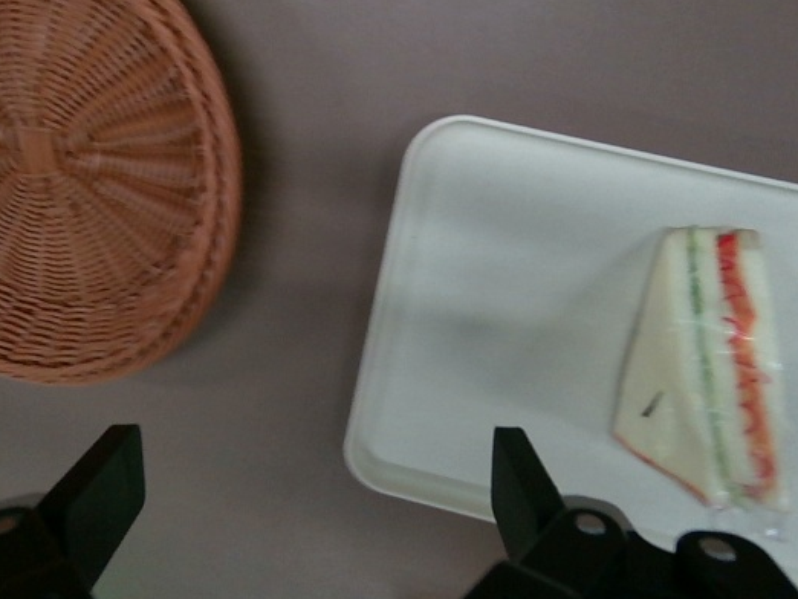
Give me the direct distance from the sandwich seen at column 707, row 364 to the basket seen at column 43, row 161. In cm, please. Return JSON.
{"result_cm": 40.6}

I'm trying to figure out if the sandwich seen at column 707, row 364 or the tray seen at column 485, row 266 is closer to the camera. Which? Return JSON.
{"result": "sandwich"}

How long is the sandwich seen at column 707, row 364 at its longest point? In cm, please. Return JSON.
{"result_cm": 14.5}

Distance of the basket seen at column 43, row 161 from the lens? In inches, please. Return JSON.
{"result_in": 15.0}

